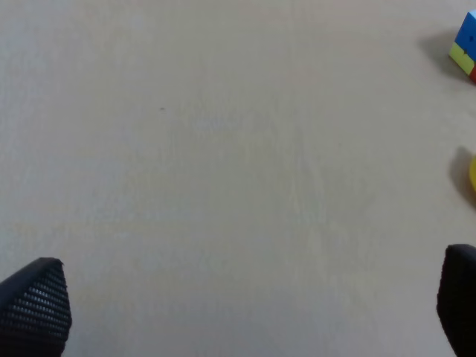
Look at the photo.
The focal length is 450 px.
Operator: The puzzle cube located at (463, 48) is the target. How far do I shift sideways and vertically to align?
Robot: 230 mm to the right and 9 mm up in the gripper's frame.
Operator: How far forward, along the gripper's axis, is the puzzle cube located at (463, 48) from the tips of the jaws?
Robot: 381 mm forward.
